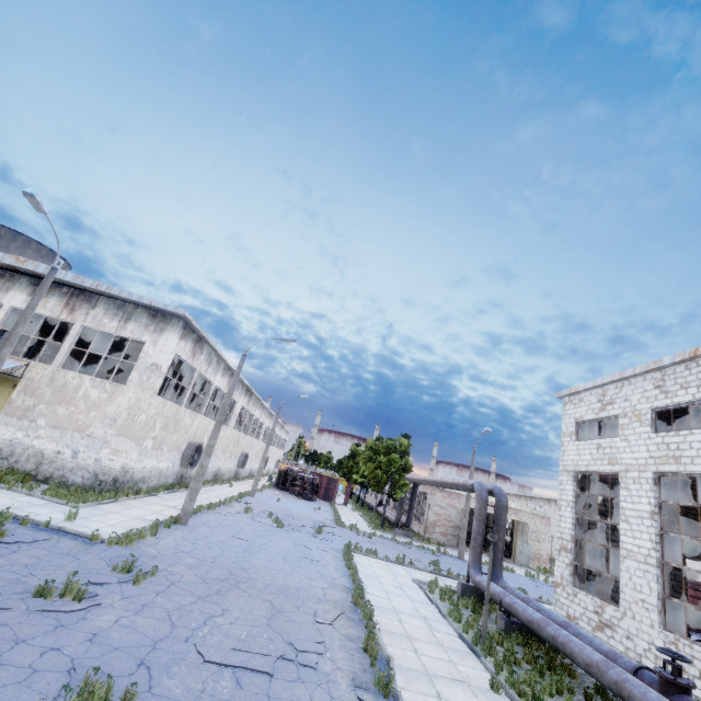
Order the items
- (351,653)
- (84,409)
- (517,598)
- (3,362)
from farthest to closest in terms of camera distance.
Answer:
1. (84,409)
2. (517,598)
3. (3,362)
4. (351,653)

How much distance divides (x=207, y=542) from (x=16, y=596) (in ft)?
25.6

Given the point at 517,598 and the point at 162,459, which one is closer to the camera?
the point at 517,598

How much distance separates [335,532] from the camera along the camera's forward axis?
81.6 ft

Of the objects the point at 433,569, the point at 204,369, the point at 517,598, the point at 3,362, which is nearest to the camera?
the point at 3,362

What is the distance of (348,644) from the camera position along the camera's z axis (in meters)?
8.98

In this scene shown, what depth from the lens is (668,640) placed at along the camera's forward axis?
11453 mm

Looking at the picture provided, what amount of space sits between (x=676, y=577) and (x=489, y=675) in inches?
590

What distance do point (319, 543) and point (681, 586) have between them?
1825 centimetres

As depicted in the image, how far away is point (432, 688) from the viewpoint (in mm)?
7961

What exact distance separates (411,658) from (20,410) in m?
21.0

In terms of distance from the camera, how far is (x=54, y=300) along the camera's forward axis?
19.8 m

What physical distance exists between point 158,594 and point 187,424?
1723cm

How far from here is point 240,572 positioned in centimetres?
1206

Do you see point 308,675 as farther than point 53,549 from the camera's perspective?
No

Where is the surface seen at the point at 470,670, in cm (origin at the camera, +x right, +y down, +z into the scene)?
(319, 851, 931)

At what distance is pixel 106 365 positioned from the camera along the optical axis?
37875 mm

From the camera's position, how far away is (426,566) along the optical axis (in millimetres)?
21453

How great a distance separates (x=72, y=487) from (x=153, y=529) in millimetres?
6097

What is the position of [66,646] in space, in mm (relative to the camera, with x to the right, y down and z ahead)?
(-4992, 5204, 6156)

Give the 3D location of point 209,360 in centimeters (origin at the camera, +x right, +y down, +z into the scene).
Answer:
(-1033, 76, 2572)

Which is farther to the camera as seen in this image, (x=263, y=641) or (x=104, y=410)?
(x=104, y=410)

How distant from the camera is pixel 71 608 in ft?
23.1
